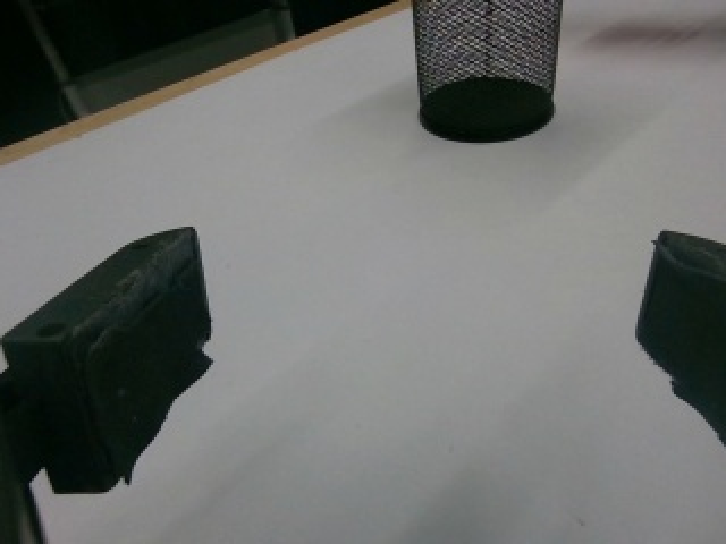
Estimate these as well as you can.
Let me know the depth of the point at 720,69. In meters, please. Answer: approx. 0.314 m
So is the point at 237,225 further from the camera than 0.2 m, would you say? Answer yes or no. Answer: yes
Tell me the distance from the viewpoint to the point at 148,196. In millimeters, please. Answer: approx. 291 mm
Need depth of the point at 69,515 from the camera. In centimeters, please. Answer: approx. 14.7 cm
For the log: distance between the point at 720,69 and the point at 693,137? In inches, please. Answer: approx. 4.1 in
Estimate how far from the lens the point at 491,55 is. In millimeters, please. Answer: approx. 258 mm
